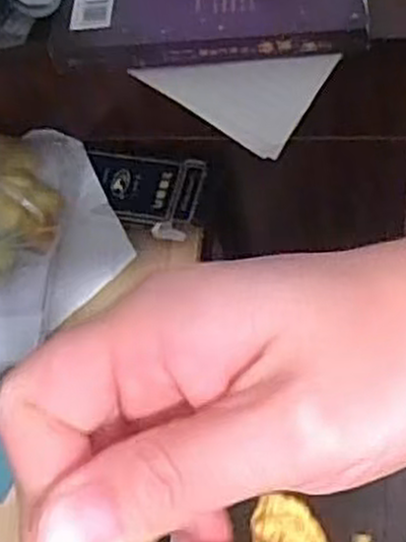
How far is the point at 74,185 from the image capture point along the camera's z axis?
73.3 centimetres

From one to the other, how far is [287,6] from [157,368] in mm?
439

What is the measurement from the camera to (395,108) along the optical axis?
0.640m

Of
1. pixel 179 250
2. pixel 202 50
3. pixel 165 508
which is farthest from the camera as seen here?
pixel 179 250

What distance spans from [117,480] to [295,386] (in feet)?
0.134

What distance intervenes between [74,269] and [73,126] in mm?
137

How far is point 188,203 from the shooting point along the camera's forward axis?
0.720 metres

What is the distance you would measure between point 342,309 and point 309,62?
42.8 centimetres

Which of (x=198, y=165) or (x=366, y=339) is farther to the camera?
(x=198, y=165)

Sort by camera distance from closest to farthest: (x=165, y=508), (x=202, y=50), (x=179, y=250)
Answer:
(x=165, y=508), (x=202, y=50), (x=179, y=250)

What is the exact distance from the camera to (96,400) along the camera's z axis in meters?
0.182

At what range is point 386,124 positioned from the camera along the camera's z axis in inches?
26.05

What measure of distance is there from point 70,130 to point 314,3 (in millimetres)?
299

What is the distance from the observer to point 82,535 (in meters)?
0.167

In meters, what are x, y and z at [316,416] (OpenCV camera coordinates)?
(0.024, 0.030, 0.164)

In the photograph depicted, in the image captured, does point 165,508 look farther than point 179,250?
No

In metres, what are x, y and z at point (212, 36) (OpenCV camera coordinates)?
(0.006, -0.172, 0.555)

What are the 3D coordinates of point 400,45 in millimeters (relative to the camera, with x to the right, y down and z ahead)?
(151, -172, 563)

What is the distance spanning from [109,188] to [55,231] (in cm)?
7.6

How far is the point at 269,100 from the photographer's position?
57.3cm

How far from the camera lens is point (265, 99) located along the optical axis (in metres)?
0.574

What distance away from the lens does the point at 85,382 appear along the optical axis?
0.181 metres

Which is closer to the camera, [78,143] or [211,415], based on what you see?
[211,415]
